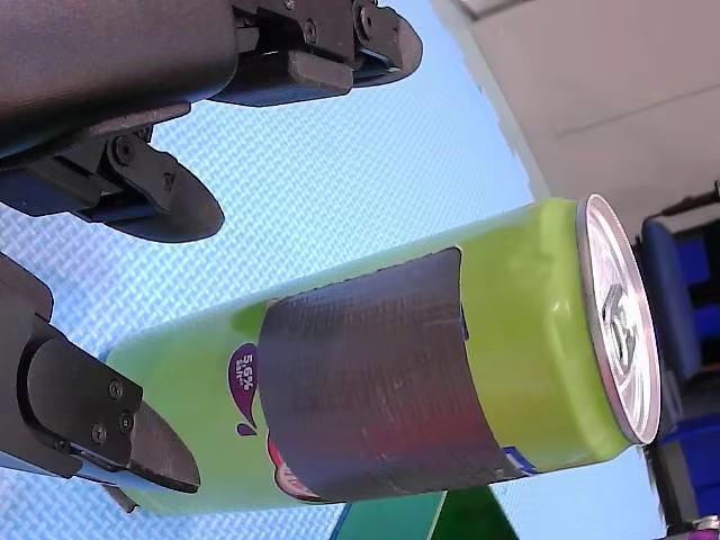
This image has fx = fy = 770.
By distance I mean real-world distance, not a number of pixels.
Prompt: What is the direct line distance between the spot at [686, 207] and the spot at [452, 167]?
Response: 176 cm.

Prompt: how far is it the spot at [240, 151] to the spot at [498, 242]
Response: 17 cm.

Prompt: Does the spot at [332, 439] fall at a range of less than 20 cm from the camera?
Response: Yep.

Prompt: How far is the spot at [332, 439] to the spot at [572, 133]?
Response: 220 cm.

